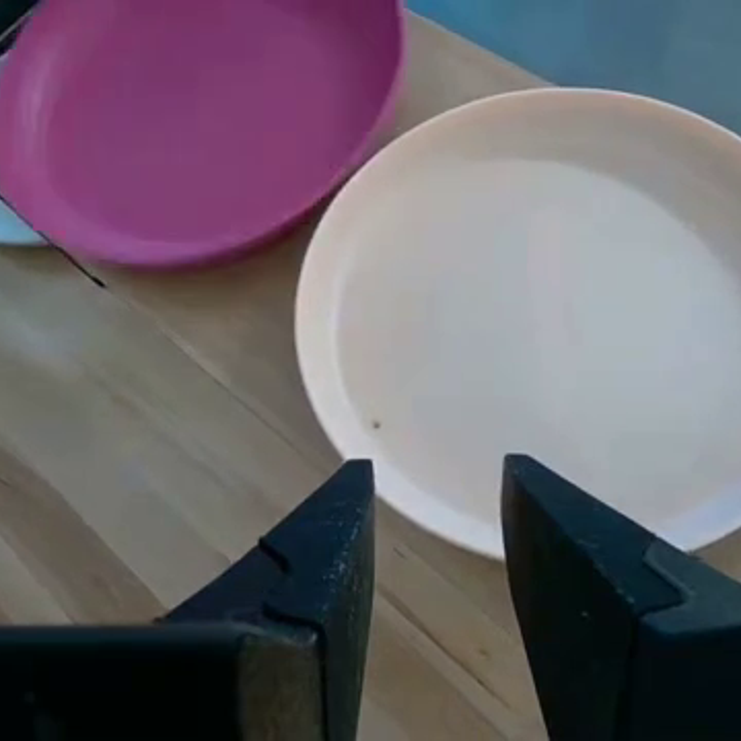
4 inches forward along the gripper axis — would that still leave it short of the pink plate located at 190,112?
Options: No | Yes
Yes

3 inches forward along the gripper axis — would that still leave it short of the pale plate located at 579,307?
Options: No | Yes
Yes

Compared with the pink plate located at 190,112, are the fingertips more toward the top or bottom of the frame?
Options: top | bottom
bottom

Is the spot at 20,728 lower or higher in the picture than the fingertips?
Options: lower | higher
lower

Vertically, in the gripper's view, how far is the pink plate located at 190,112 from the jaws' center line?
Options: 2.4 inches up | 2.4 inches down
2.4 inches up

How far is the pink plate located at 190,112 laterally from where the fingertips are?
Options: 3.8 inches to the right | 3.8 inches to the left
3.8 inches to the left

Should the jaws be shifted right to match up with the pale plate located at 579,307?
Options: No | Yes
Yes

